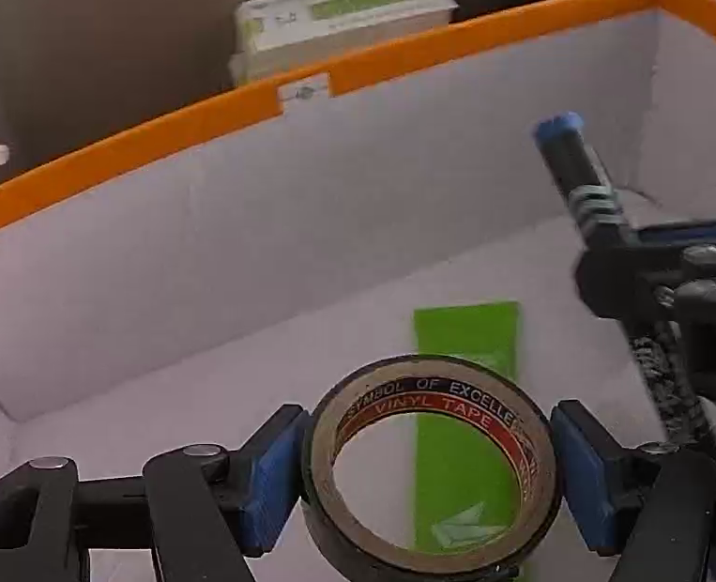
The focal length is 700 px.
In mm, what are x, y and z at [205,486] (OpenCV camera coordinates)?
(-22, 27, 93)

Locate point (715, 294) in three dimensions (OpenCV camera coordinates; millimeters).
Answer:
(57, 1, 102)

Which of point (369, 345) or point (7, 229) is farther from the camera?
point (369, 345)

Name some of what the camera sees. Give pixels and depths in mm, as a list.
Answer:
- tape roll (432, 479): 211 mm

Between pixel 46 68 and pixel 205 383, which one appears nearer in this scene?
pixel 205 383

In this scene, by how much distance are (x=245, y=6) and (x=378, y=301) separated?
0.519ft

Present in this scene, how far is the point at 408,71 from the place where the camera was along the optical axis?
0.691 feet

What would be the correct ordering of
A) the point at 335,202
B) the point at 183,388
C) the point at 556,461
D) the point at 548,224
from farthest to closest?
the point at 548,224, the point at 183,388, the point at 335,202, the point at 556,461

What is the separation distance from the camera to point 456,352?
0.244 m

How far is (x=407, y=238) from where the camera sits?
0.261 meters

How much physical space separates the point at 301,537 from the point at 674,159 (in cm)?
20.3

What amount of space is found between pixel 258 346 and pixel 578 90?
0.503ft

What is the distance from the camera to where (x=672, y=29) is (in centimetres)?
23.0

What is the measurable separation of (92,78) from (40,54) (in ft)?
0.098

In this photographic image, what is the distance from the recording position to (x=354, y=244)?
25.3 centimetres

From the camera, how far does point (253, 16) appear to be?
304 millimetres

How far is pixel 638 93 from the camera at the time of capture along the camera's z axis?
9.98 inches

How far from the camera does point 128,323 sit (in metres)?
0.236
